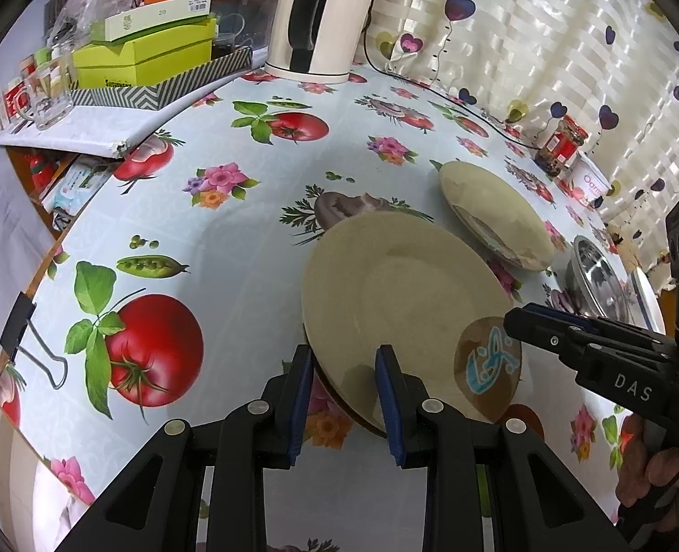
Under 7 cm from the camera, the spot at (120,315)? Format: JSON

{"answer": false}

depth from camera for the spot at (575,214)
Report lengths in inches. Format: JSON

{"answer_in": 14.7}

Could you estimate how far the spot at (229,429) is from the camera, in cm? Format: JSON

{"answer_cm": 6.5}

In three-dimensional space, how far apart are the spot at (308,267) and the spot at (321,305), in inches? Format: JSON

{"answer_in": 0.8}

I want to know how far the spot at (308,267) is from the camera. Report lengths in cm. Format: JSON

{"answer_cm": 13.5}

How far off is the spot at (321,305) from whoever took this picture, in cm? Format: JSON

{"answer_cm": 12.9}

